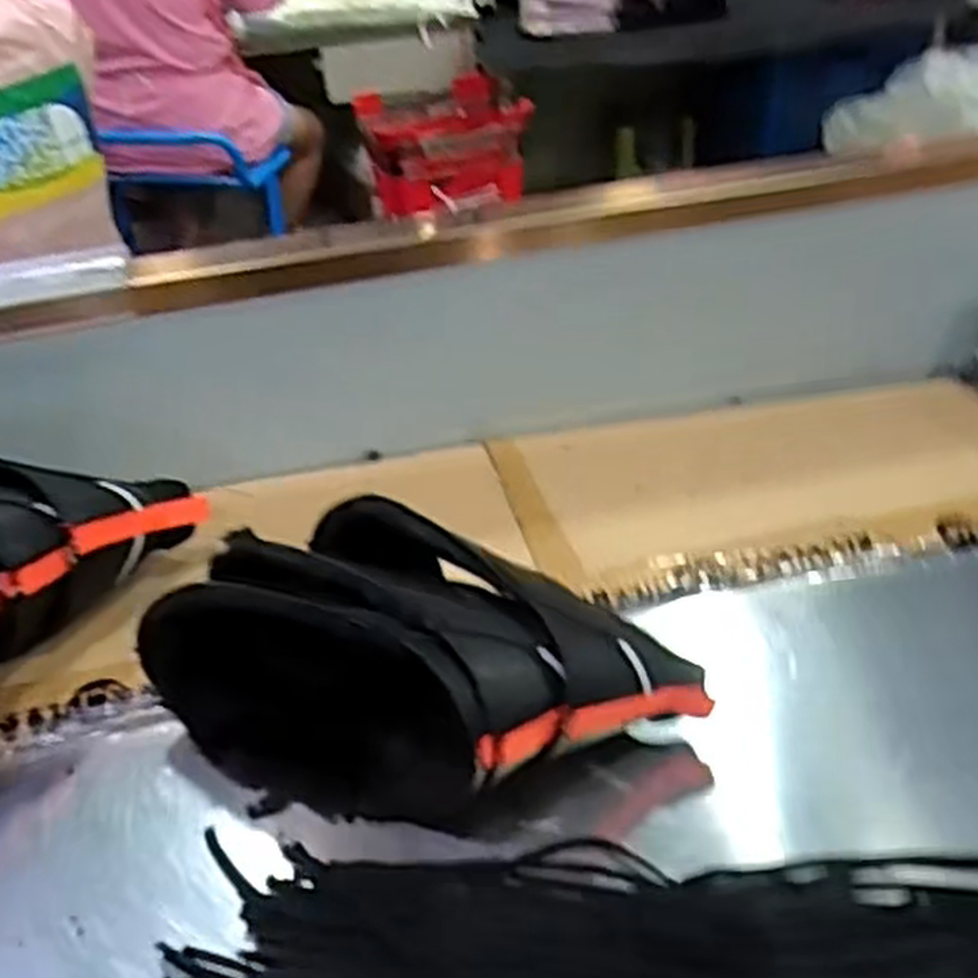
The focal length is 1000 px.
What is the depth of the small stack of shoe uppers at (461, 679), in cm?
54.7
